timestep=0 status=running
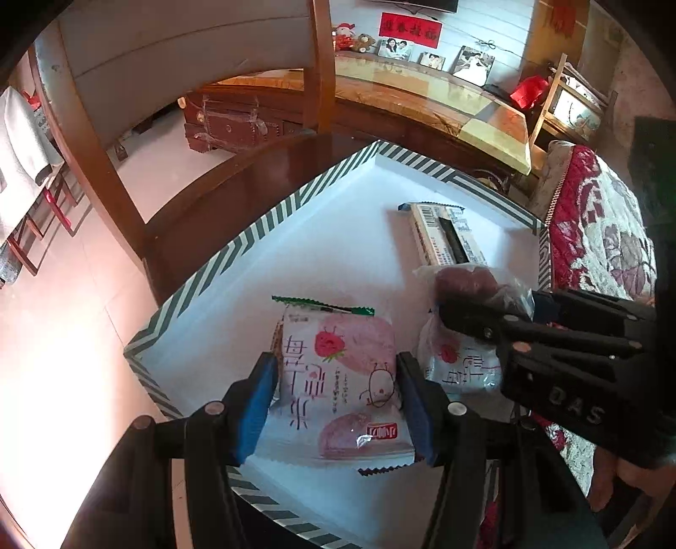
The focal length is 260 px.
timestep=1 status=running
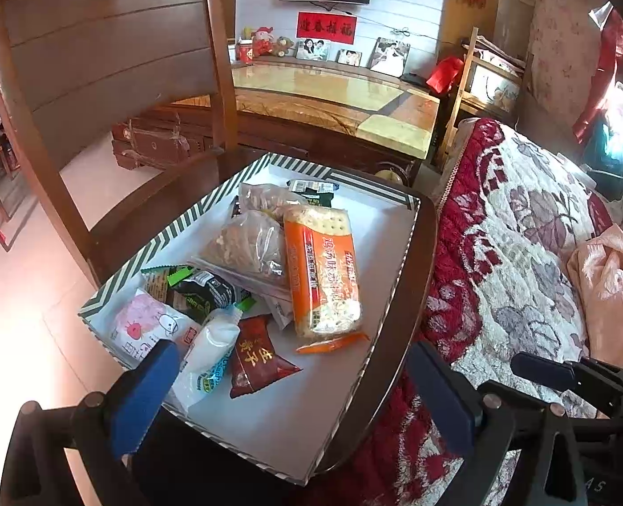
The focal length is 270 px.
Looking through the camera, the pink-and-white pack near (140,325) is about 17.2 cm away.
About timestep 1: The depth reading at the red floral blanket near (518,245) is 36.9 cm.
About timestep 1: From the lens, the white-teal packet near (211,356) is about 15.9 cm away.
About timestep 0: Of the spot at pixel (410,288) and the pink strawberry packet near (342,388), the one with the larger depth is the spot at pixel (410,288).
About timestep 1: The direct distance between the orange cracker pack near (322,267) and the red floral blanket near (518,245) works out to 38.4 cm.
